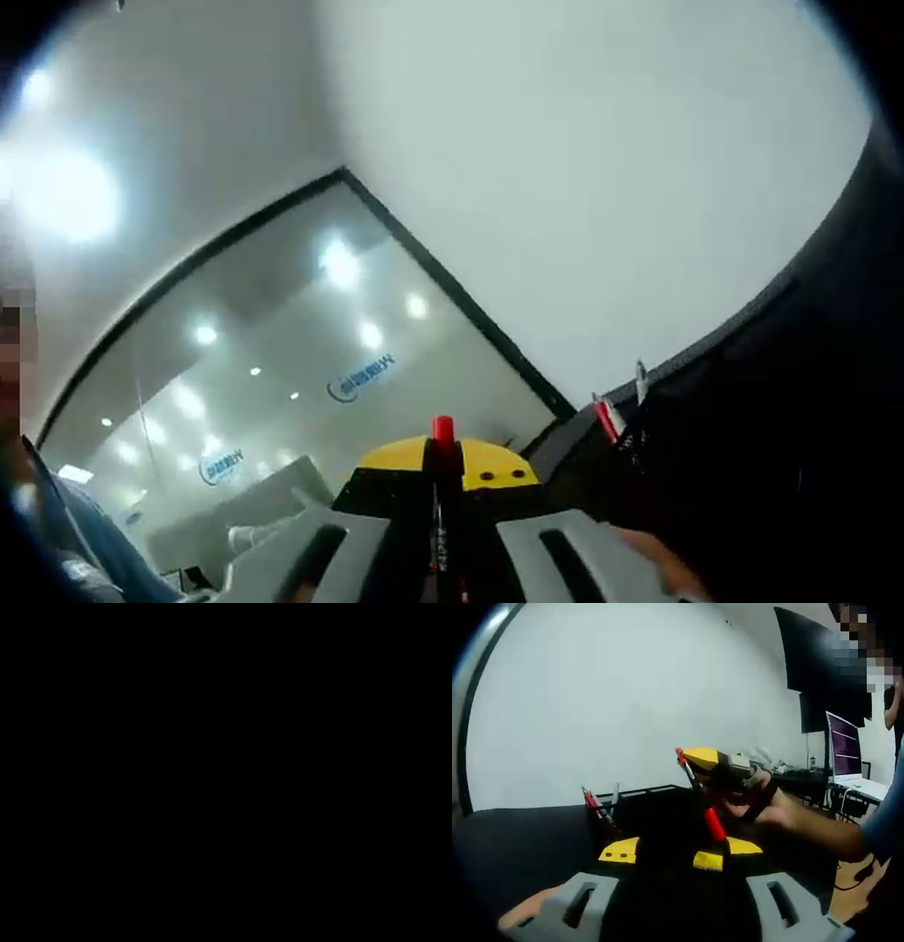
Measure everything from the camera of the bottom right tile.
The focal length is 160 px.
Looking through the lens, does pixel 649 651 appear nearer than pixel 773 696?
Yes

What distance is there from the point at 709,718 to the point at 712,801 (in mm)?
685

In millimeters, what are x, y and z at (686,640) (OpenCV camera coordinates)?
(45, -795, 679)

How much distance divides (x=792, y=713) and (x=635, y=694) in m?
2.024

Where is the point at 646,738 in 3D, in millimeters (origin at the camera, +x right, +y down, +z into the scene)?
(-134, -146, 642)

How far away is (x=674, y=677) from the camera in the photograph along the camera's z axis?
675mm

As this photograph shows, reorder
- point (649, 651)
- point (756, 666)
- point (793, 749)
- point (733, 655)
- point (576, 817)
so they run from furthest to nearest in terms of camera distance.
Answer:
point (793, 749) → point (756, 666) → point (733, 655) → point (649, 651) → point (576, 817)

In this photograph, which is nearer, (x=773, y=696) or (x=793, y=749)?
(x=773, y=696)

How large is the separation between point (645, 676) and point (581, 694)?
29.2 cm

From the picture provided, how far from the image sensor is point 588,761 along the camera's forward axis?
1.683 ft

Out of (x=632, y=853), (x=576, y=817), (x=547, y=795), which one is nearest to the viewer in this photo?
(x=632, y=853)

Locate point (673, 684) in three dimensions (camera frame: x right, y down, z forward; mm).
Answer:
(-27, -435, 676)

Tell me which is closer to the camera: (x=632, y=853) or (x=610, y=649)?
(x=632, y=853)

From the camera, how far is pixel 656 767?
0.687 meters

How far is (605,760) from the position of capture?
55.2 centimetres

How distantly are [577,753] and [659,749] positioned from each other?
0.353m

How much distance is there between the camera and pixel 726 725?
0.922 meters

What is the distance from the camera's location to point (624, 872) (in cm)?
6.6

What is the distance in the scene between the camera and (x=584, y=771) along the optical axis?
0.506 metres

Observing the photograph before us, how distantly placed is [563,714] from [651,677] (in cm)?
41.5

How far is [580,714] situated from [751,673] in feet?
4.527

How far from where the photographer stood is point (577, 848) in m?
0.233

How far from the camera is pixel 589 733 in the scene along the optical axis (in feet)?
1.642
